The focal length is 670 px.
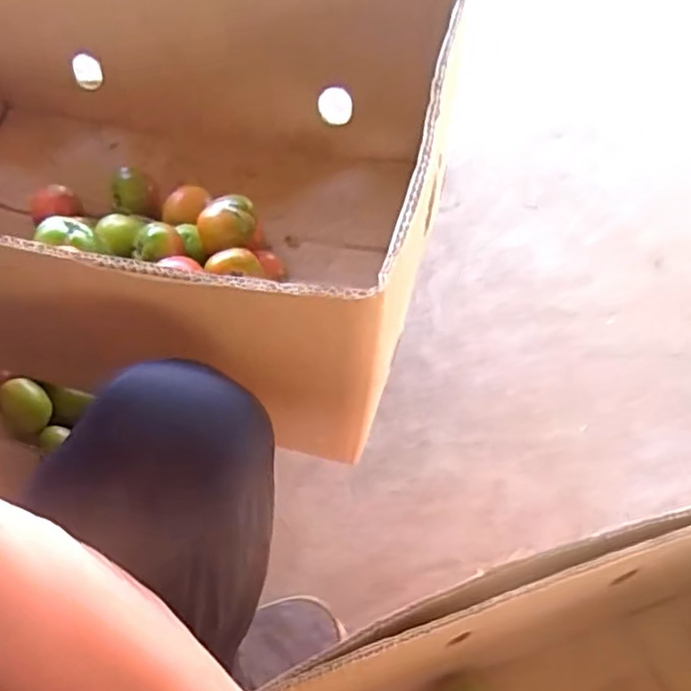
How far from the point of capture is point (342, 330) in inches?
15.15

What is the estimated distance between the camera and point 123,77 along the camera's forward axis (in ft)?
2.381

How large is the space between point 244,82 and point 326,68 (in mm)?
91

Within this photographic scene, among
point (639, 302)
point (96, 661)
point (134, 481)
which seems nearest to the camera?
point (96, 661)

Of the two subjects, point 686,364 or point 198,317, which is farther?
point 686,364

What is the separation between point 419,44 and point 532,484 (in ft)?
1.518

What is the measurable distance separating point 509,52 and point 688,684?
828mm

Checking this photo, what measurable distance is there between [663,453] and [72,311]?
2.262 feet

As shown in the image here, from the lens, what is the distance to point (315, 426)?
0.475 metres

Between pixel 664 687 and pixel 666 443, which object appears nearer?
pixel 664 687

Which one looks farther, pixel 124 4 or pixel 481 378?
pixel 481 378

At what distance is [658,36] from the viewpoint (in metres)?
1.059

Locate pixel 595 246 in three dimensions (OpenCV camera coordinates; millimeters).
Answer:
(333, -128, 1053)

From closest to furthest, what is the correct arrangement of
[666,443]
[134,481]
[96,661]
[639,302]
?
[96,661], [134,481], [666,443], [639,302]

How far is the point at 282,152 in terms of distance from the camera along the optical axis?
721 mm

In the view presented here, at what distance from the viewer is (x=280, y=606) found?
644 mm

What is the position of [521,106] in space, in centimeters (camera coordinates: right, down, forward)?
(24.0, -34.1, 111.2)

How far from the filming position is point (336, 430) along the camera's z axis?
479 millimetres

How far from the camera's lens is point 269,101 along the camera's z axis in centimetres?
72.0

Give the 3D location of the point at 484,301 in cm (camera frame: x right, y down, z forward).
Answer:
(17.3, -5.1, 96.4)

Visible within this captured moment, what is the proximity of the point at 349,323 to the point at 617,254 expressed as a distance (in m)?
0.759

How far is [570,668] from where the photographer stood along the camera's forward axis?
2.101 ft

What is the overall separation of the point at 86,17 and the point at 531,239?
2.163ft
